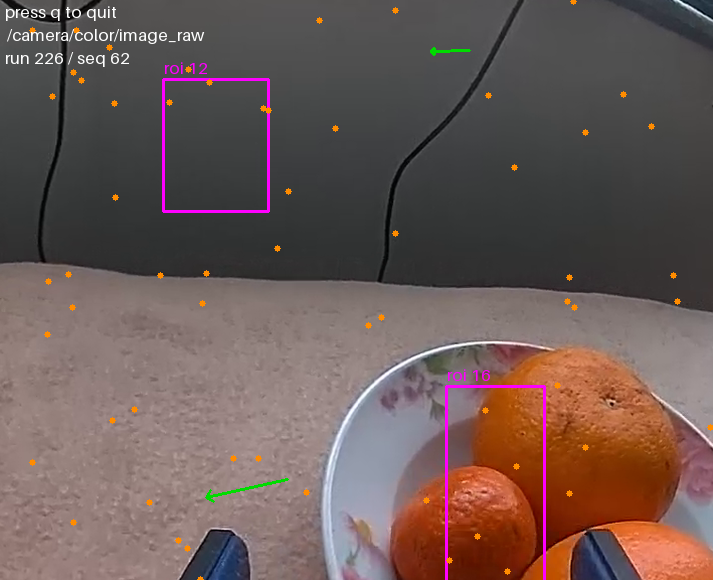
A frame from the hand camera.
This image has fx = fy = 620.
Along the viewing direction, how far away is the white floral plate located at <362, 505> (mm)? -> 168 mm
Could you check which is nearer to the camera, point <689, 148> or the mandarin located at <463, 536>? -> the mandarin located at <463, 536>
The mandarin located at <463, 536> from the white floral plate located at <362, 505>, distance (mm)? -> 34 mm
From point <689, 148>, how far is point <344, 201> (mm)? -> 306 mm
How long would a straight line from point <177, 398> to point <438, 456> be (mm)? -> 95 mm
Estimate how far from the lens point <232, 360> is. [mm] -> 235 mm
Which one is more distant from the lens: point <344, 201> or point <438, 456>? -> point <344, 201>
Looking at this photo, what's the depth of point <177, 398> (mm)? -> 213 mm
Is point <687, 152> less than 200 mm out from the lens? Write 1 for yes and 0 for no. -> 0
